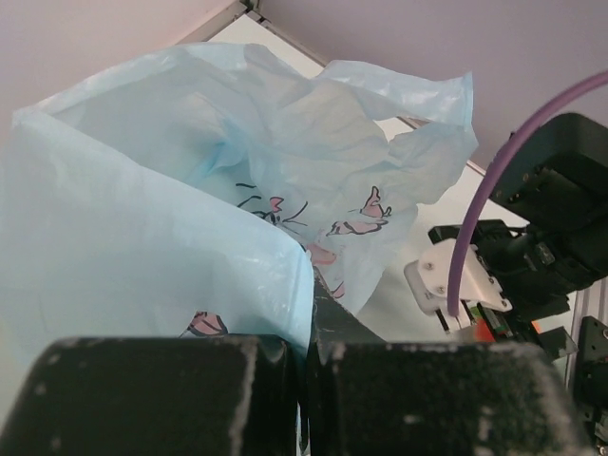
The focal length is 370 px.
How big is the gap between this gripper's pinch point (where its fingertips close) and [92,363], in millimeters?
117

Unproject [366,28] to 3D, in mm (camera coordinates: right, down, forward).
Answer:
(101, -319, 596)

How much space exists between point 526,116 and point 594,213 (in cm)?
41.1

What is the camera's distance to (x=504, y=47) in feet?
1.73

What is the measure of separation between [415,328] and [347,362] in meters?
0.46

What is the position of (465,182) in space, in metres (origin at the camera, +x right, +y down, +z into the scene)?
(0.263, -0.071, 0.603)

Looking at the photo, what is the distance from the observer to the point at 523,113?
1.893ft

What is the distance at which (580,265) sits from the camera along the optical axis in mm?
266

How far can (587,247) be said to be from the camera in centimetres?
25.5

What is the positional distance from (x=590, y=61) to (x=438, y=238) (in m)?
0.39

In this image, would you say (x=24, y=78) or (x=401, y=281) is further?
(x=401, y=281)

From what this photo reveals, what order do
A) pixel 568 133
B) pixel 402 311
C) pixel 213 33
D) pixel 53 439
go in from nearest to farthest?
1. pixel 53 439
2. pixel 568 133
3. pixel 402 311
4. pixel 213 33

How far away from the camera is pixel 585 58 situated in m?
0.49

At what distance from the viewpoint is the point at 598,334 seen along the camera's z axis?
53.8 centimetres

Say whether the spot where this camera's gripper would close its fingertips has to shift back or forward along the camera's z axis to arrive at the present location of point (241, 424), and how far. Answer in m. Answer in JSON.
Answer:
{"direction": "back", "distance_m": 0.117}

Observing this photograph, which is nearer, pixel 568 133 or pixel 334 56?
pixel 568 133

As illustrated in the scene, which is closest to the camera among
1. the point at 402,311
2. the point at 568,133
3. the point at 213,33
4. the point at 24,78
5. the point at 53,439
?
the point at 53,439

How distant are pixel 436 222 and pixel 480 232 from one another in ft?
0.74

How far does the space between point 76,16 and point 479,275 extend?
0.45 m

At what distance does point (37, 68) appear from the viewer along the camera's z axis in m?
0.37

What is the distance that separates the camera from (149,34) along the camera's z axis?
48.9cm

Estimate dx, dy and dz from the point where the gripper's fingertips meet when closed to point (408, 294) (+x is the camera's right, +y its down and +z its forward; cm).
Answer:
(13.7, 7.0, 32.7)

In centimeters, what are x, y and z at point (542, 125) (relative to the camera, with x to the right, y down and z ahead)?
(14.8, -6.2, 22.7)

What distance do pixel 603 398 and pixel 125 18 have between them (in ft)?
2.48

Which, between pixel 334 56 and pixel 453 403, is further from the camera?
pixel 334 56

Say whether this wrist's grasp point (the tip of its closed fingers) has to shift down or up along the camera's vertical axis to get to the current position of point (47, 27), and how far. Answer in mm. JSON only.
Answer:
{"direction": "up", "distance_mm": 208}

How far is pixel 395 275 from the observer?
0.48m
